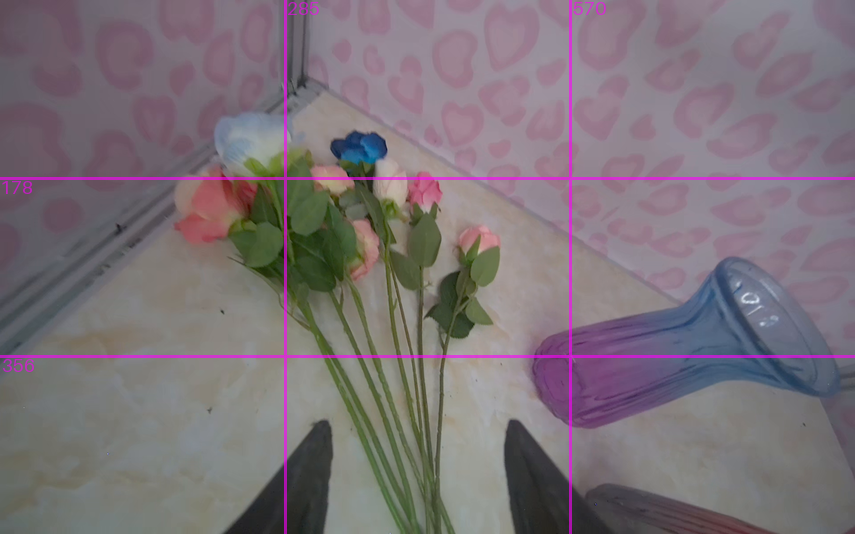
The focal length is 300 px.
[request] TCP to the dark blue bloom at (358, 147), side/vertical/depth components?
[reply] 8.0 cm to the left, then 4.0 cm up, then 36.0 cm forward
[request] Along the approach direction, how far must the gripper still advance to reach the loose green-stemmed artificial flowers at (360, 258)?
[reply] 24.1 cm
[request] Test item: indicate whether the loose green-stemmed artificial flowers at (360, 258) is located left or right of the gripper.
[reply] left
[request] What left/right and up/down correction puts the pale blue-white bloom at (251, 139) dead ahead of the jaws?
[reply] 15.8 cm to the left, then 6.1 cm up
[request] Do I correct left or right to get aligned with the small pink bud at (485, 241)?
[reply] right
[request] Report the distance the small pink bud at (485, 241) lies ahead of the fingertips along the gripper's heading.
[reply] 31.9 cm
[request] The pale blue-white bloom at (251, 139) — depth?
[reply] 28.4 cm
